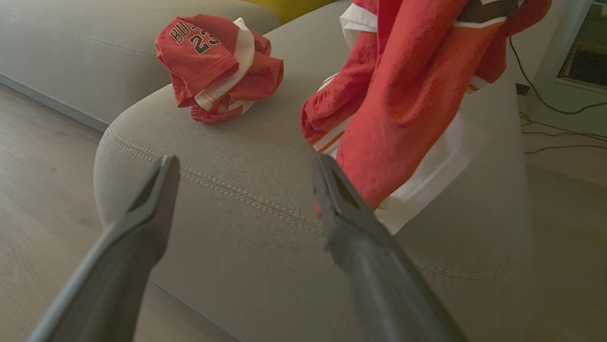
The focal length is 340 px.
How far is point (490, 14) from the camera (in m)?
0.194
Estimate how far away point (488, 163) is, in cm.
40.8
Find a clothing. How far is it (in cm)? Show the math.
Location: (212, 54)
Opposite edges: (202, 14), (242, 113)
Size in pixels = sqrt((242 - 202)^2 + (113 - 14)^2) = 107 px
Real size: about 14.1 cm
Depth = focal length * real size / size in pixels = 340 * 14.1 / 107 = 44.8 cm
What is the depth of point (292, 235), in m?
0.365
